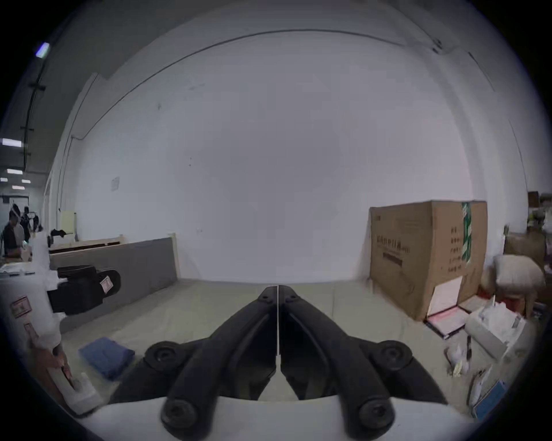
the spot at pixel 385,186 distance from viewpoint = 984 mm
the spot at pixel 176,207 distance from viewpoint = 1220 mm
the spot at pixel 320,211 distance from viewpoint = 1065 mm
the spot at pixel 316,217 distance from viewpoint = 1069 mm
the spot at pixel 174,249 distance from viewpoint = 1176 mm
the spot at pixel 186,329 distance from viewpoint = 533 mm
